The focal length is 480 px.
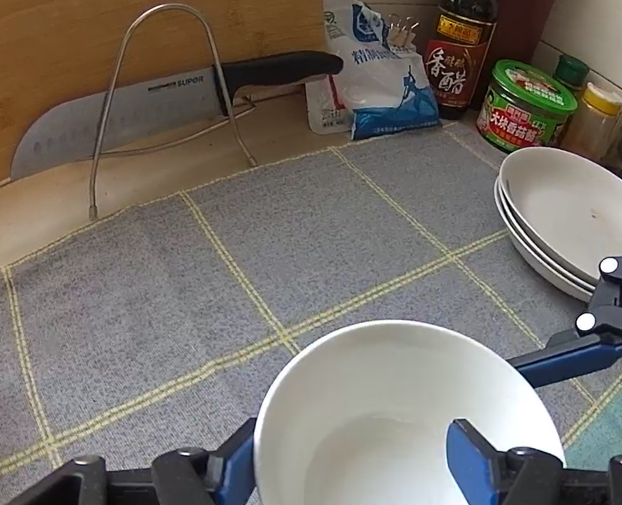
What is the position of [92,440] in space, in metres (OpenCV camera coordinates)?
(-0.121, 0.096, 0.222)

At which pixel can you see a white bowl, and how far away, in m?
(386, 371), 0.164 m

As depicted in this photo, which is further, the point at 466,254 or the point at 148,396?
the point at 466,254

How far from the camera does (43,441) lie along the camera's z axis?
0.217m

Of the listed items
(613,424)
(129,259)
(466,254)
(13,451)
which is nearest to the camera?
(13,451)

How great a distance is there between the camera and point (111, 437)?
225 millimetres

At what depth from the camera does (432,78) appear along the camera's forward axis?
1.652 ft

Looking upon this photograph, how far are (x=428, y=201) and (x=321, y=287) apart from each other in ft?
0.470

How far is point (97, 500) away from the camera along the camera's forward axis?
0.076 m

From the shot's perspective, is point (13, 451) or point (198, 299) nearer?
point (13, 451)

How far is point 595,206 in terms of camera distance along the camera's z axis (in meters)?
0.399

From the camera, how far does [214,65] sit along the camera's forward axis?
35.8 cm

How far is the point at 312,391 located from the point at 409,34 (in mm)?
441

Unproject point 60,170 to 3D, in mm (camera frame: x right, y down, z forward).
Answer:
(-229, -81, 390)

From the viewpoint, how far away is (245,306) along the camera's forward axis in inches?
11.81

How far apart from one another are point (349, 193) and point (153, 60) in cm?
19.5

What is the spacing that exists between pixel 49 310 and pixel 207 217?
137mm

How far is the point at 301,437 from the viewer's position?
14.2cm
